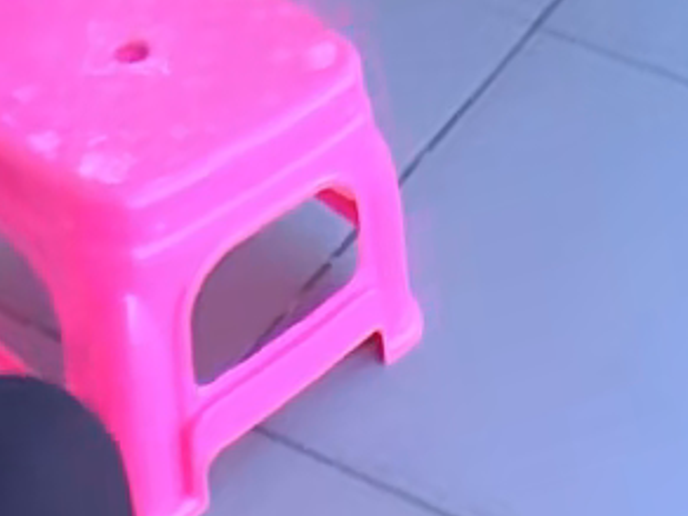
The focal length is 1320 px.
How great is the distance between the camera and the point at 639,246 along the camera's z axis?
3.637 ft

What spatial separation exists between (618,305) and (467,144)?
0.649 feet

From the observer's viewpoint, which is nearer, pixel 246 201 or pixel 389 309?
pixel 246 201

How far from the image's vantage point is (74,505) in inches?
14.36

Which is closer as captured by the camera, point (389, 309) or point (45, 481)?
point (45, 481)

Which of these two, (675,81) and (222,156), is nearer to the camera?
(222,156)

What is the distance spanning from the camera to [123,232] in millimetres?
765

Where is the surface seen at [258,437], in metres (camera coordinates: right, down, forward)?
(-0.060, 0.124, 0.921)

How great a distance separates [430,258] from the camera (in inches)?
44.57

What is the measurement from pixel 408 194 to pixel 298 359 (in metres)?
0.29

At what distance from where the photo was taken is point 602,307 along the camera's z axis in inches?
42.98

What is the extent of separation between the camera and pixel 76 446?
1.225 ft

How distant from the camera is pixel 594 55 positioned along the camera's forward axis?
47.13 inches

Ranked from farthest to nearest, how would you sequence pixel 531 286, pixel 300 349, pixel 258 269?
pixel 531 286 → pixel 258 269 → pixel 300 349

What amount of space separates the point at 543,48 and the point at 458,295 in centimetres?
26.7

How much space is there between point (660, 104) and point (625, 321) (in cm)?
20.9

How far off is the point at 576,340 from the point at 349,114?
34.3 centimetres

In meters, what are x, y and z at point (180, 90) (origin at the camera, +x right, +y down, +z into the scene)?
(-0.098, -0.101, 0.827)

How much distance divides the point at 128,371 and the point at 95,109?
0.517 ft

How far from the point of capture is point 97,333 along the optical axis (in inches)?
31.72

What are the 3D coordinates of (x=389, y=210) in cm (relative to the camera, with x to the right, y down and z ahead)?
(3.2, -3.2, 90.5)

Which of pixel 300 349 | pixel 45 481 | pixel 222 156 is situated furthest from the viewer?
pixel 300 349

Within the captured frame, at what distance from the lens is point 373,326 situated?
3.078ft
